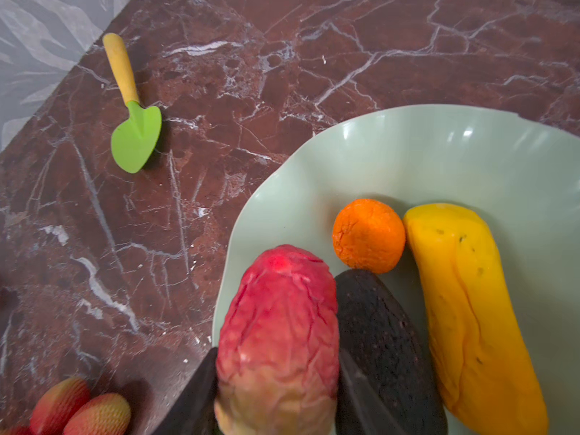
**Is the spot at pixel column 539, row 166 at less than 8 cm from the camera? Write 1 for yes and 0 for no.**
0

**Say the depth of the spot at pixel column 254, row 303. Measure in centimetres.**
8.3 cm

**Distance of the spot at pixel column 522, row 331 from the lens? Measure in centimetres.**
15.5 cm

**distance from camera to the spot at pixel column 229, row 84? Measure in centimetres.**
29.1 cm

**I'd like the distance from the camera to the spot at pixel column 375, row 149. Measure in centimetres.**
16.9 cm

